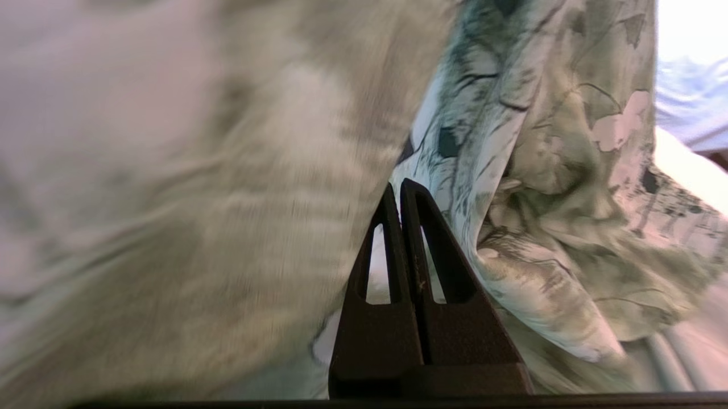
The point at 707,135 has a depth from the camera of 73.7 cm.
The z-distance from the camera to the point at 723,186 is 33.0 cm.
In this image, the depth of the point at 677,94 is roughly 75.1 cm.
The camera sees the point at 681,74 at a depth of 73.3 cm.
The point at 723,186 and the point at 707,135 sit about 56.7 cm from each other.
